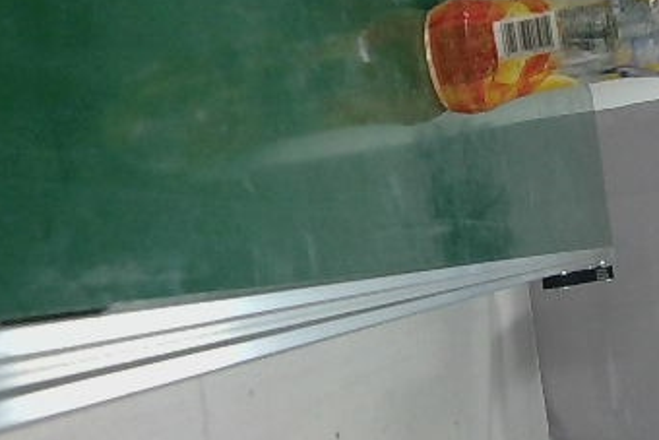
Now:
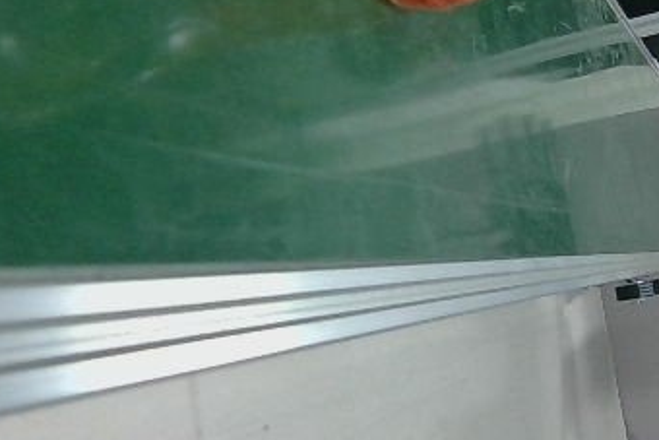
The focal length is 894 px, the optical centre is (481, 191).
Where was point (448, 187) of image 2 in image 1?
[429, 216]
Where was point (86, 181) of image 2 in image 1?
[259, 242]
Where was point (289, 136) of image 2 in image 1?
[343, 197]
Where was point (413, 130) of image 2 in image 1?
[408, 178]
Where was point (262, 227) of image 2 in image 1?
[331, 259]
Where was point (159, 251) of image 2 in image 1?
[288, 278]
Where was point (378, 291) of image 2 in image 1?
[389, 296]
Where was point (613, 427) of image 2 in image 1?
[534, 402]
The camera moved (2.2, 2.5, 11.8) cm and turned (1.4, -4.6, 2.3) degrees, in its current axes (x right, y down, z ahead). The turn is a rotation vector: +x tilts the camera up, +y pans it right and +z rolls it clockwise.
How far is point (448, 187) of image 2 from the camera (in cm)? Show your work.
Match in image 1: (429, 216)
Lens distortion: small
Without the rotation = (429, 216) rotated by (-1.4, 4.6, -2.3) degrees = (502, 238)
Disparity in x = 502 - 448 = 54 px
Pixels from centre = 502 - 481 = 21 px
Depth = (focal length * move right - pixels from centre * move ahead) / disparity = (894 * 2.2 - 21 * 11.8) / 54 = (1966.8 - 247.8) / 54 = 1719 / 54 = 31.8 cm
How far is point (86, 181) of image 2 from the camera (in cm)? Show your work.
Match in image 1: (259, 242)
Lens distortion: small
Without the rotation = (259, 242) rotated by (-1.4, 4.6, -2.3) degrees = (336, 270)
Disparity in x = 336 - 86 = 250 px
Pixels from centre = 336 - 481 = -145 px
Depth = (focal length * move right - pixels from centre * move ahead) / disparity = (894 * 2.2 - (-145) * 11.8) / 250 = (1966.8 - (-1711)) / 250 = 3677.8 / 250 = 14.7 cm
